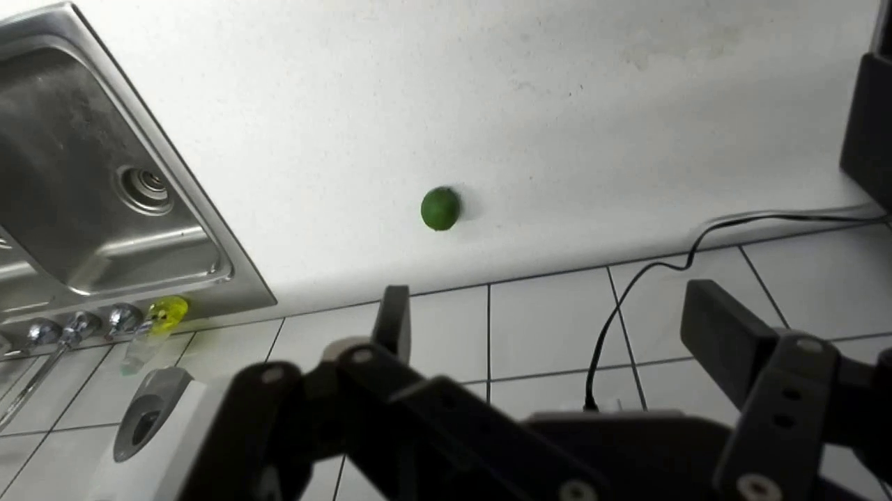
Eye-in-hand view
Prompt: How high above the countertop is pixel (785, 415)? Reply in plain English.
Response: Relative to the countertop, the height of pixel (785, 415) is 60.7 centimetres.

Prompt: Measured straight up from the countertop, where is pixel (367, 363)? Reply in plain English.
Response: Pixel (367, 363) is 58.9 centimetres above the countertop.

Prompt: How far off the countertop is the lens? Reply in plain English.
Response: The camera is 65.8 centimetres above the countertop.

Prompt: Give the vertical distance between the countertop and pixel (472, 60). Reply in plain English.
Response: Pixel (472, 60) is 0.0 centimetres above the countertop.

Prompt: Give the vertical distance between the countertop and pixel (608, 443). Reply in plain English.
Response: Relative to the countertop, the height of pixel (608, 443) is 60.9 centimetres.

